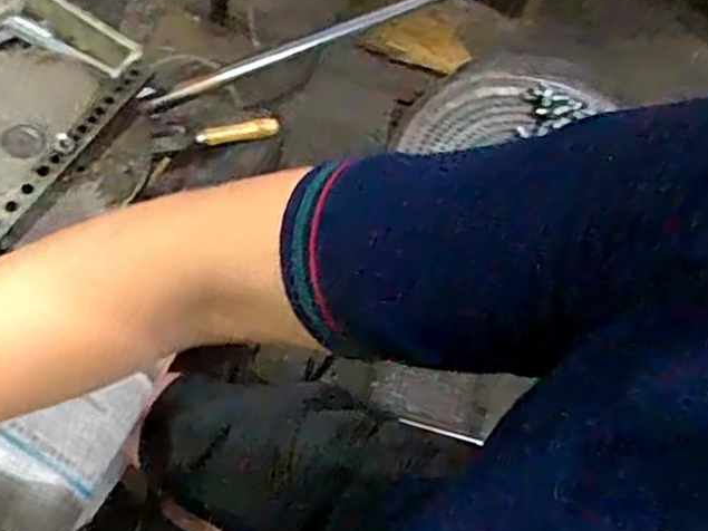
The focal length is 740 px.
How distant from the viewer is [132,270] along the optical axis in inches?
11.14

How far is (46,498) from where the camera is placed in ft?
1.847

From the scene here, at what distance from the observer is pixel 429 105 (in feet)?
2.933

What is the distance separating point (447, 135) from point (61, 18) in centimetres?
45.5

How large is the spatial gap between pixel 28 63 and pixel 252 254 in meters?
0.418

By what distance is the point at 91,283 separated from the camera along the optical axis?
28.1 cm

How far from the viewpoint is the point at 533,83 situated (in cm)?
93.5

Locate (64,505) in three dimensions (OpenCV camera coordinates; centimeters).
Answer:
(-23.2, 19.3, 57.3)

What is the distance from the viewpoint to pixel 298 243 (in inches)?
11.21

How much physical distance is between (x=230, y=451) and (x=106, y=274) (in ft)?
1.198

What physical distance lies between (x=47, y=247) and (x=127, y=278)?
0.036 meters

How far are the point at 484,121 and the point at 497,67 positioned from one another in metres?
0.076

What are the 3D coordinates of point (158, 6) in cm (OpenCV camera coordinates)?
(-50.7, -67.2, 191.4)

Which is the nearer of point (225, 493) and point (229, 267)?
point (229, 267)

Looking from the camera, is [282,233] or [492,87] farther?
[492,87]

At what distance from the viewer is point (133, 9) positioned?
1933mm

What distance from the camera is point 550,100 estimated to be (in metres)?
0.931

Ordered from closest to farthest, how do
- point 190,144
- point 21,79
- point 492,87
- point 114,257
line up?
point 114,257 → point 21,79 → point 190,144 → point 492,87

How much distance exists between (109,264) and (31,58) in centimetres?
40.2

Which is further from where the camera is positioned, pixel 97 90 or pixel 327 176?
pixel 97 90

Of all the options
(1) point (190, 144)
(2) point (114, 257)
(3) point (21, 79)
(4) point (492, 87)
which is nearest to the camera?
(2) point (114, 257)

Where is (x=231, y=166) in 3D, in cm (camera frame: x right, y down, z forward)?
(-12.7, -10.1, 75.9)

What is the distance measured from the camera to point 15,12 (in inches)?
30.53
